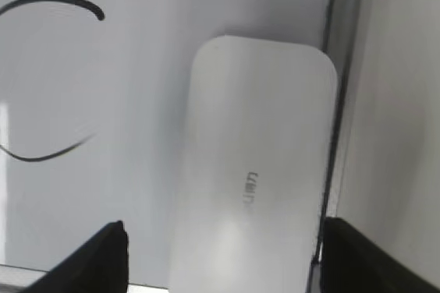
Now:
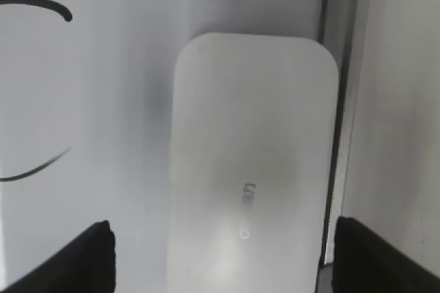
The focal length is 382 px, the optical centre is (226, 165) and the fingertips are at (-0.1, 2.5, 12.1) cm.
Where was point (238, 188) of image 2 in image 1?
[241, 178]
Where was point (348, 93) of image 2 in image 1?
[347, 99]
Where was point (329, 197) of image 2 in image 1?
[325, 197]
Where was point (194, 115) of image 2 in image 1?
[207, 108]
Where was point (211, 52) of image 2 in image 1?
[226, 54]
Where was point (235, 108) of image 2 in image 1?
[243, 104]
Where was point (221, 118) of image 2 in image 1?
[231, 113]
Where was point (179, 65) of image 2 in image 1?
[196, 63]
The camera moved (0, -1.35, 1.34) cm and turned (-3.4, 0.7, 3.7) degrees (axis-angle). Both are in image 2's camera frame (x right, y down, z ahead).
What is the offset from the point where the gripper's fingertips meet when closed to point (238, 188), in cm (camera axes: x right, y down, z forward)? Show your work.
Match in image 1: (241, 178)
Lens distortion: small
Without the rotation = (241, 178) rotated by (3.4, -0.7, -3.7) degrees = (236, 154)
Shift in y = 154 - 188 = -34 px
Pixels from centre = 154 - 165 = -11 px
Depth = (focal length * move down - pixels from centre * move ahead) / shift = (382 * (-1.35) - (-11) * 1.34) / (-34) = (-515.7 - (-14.74)) / (-34) = -500.96 / (-34) = 14.7 cm
Right of the camera = (x - centre x) * depth / focal length = (238 - 226) * 14.7 / 382 = 0.5 cm
Down from the camera = (y - centre y) * depth / focal length = (188 - 165) * 14.7 / 382 = 0.9 cm
From the fingertips = (right, down, depth) - fingertips = (0.5, 0.9, 14.7) - (-0.1, 2.5, 12.1) = (0.6, -1.6, 2.6) cm
If I closed now, would that point be between the fingertips? no
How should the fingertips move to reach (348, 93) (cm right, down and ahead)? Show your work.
Match in image 1: (347, 99)
Lens distortion: small
Without the rotation = (347, 99) rotated by (3.4, -0.7, -3.7) degrees = (338, 68)
Shift in y = 68 - 93 = -25 px
Pixels from centre = 68 - 165 = -97 px
Depth = (focal length * move down - pixels from centre * move ahead) / shift = (382 * (-1.35) - (-97) * 1.34) / (-25) = (-515.7 - (-129.98)) / (-25) = -385.72 / (-25) = 15.4 cm
Right of the camera = (x - centre x) * depth / focal length = (348 - 226) * 15.4 / 382 = 4.9 cm
Down from the camera = (y - centre y) * depth / focal length = (93 - 165) * 15.4 / 382 = -2.9 cm
From the fingertips = (right, down, depth) - fingertips = (4.9, -2.9, 15.4) - (-0.1, 2.5, 12.1) = (5.0, -5.4, 3.3) cm
If I closed now, would that point be between the fingertips? no
